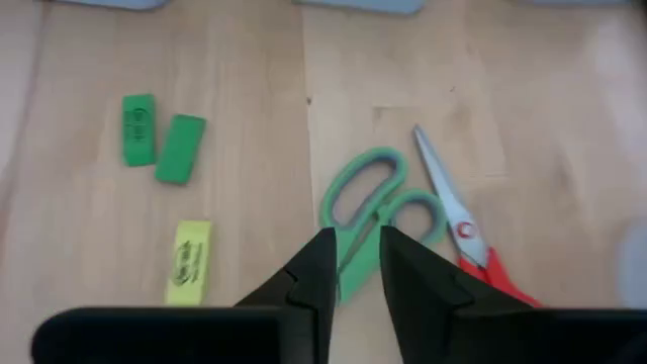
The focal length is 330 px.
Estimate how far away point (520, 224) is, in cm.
22.0
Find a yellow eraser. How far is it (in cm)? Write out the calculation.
Position in the image: (187, 282)
Edge pixels: (173, 261), (207, 266)
Size in the image = sqrt((207 - 173)^2 + (266 - 261)^2) = 34 px
Actual size: about 2.0 cm
Distance from the camera = focal length * actual size / size in the image = 330 * 2.0 / 34 = 19.4 cm
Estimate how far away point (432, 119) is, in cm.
23.9
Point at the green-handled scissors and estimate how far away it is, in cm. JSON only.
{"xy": [380, 207], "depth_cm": 20.9}
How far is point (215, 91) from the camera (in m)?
0.231
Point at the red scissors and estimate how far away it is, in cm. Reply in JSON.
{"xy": [479, 262], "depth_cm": 20.8}
